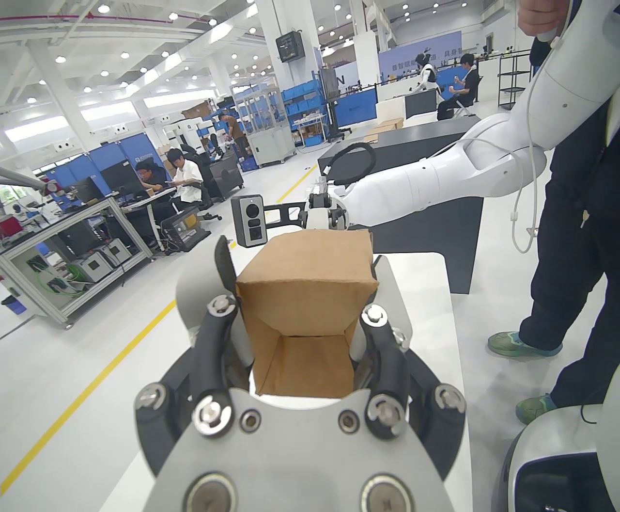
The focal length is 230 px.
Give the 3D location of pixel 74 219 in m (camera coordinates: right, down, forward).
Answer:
(-2.303, -0.394, 2.207)

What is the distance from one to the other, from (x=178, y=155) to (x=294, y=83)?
320.4cm

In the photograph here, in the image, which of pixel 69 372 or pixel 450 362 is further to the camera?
pixel 69 372

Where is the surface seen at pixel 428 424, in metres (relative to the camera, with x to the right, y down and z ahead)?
(0.037, 0.049, 0.065)

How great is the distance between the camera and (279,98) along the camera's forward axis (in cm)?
480.1

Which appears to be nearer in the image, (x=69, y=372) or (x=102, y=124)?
(x=69, y=372)

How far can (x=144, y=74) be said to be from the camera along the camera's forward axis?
17.866 feet

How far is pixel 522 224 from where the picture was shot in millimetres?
1691

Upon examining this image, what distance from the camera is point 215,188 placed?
159.94 inches

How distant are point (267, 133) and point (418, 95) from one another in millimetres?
3186

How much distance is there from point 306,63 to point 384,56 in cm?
230.0

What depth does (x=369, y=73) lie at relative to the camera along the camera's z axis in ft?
17.410

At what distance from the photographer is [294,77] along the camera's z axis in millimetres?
4719

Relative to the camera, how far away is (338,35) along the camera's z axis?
5558 mm

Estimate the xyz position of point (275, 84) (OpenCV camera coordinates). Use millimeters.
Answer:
(-595, -3863, 5000)

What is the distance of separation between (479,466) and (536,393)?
0.396 m

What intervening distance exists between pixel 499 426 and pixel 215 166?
4548mm

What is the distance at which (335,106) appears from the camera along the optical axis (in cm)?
488.5

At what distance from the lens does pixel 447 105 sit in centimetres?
358.5

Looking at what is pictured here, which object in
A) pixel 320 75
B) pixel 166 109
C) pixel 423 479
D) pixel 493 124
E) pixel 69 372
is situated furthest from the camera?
pixel 166 109

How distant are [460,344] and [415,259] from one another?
2.546 ft

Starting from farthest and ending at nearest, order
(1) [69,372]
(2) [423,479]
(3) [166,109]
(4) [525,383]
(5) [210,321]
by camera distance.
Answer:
(3) [166,109] > (1) [69,372] > (4) [525,383] > (5) [210,321] > (2) [423,479]

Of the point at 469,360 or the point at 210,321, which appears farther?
the point at 469,360
